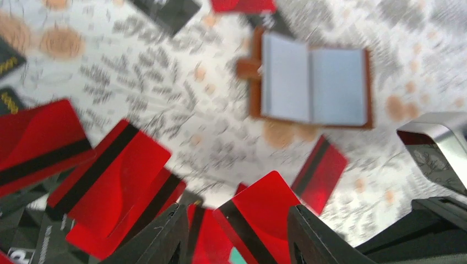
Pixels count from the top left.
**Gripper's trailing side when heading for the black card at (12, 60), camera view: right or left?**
right

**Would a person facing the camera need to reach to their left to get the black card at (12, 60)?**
no

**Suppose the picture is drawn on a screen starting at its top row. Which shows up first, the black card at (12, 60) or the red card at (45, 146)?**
the black card

